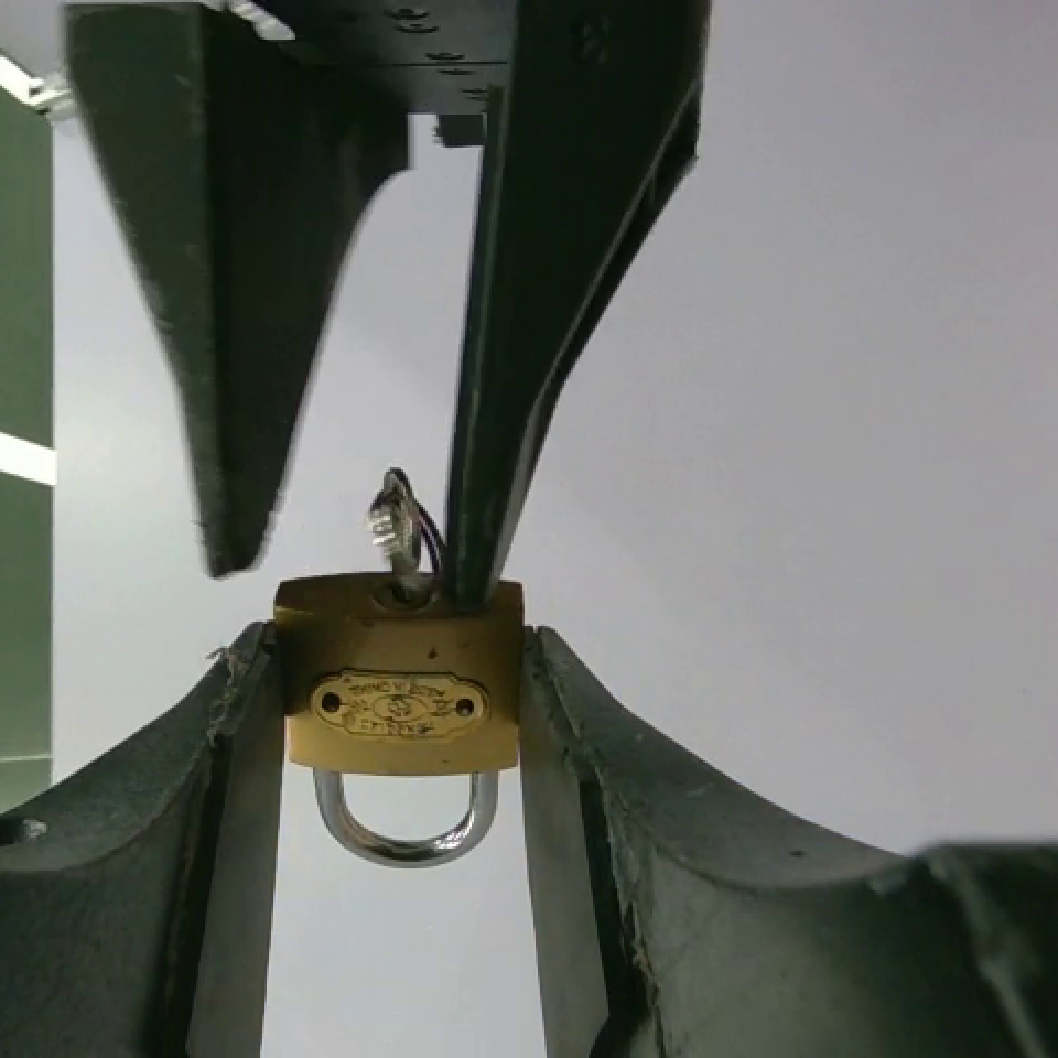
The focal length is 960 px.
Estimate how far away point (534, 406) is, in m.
0.12
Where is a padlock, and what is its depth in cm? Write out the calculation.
Location: (402, 666)
Edge pixels: (398, 578), (398, 774)
Size in the image = 774 − 578 = 196 px
Real size ≈ 3.0 cm
Distance = focal length × real size ÷ size in the image = 960 × 3.0 ÷ 196 = 14.7 cm
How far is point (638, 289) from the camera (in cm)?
70.1
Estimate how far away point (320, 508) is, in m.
0.77
